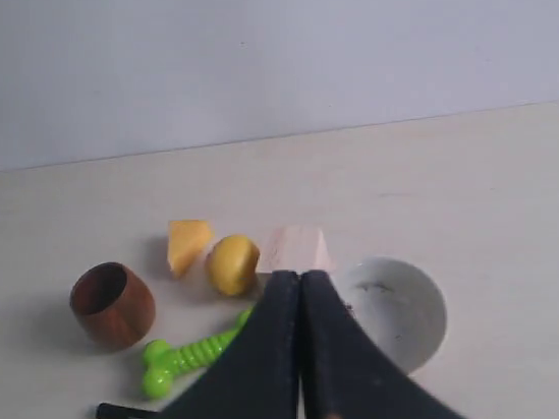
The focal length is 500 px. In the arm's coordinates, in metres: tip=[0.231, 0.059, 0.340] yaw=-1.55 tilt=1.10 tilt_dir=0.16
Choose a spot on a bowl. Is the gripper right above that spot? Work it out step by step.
Bowl: at (393, 313)
Going straight down, the gripper lands: below the picture
Offset right in the picture ≈ 0.010 m
Offset up in the picture ≈ 0.174 m
Picture right, in the arm's axes = (cos(yaw), sin(yaw)) = (cos(-1.55), sin(-1.55)) = (0.021, -1.000)
Picture up, in the arm's axes = (-sin(yaw), cos(yaw)) = (1.000, 0.021)
Move = offset right × picture right + offset up × picture up = 0.010 × (0.021, -1.000) + 0.174 × (1.000, 0.021) = (0.174, -0.006) m
Goal = tip + move = (0.231, 0.059) + (0.174, -0.006) = (0.405, 0.053) m
Length of the move = √(0.174² + (-0.006)²) = 0.174 m
Lined up (within 0.02 m)? 0.174 ≥ 0.02, so no
